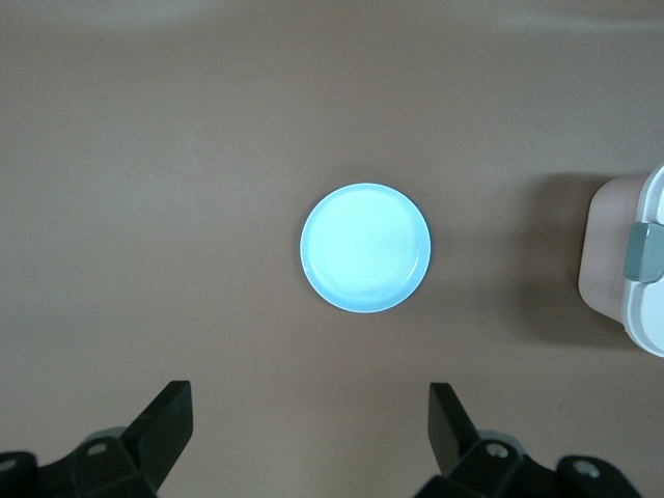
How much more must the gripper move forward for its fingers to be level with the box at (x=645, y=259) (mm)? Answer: Close to 273 mm.
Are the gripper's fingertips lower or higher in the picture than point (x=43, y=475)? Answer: In the picture, the gripper's fingertips appear higher than point (x=43, y=475).
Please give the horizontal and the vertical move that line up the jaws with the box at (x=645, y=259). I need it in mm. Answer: Slide 348 mm right and 31 mm up.
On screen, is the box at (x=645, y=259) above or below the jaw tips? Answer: In the frame, the box at (x=645, y=259) is above the jaw tips.
